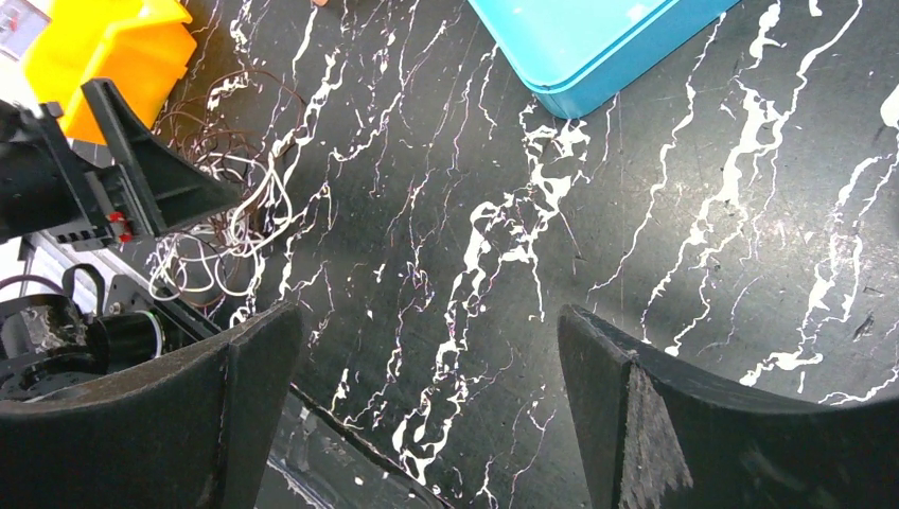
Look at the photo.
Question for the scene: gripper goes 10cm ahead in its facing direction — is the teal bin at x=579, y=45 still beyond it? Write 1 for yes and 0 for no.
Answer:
1
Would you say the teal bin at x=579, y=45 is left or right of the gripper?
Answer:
Right, as far as I can tell.
